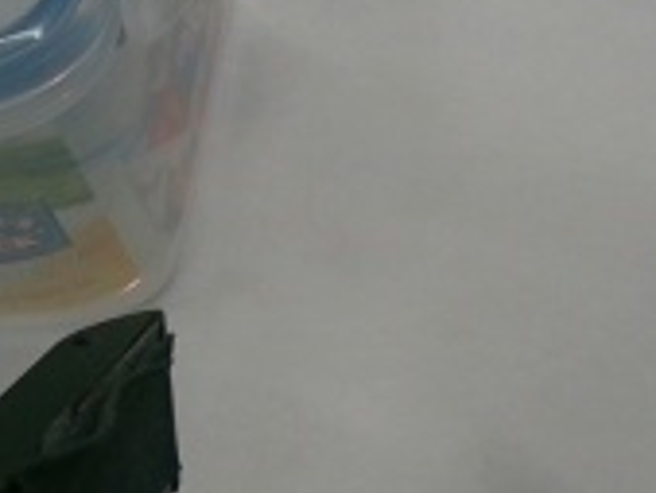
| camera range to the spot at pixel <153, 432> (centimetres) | 9 |
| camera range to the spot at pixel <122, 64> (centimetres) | 14 |
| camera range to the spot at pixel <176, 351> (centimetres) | 17 |
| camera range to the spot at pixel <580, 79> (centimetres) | 20 |
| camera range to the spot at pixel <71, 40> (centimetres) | 13 |
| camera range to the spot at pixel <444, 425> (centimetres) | 15 |
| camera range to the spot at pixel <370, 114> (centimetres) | 20 |
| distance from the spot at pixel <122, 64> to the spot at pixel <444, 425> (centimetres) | 8 |
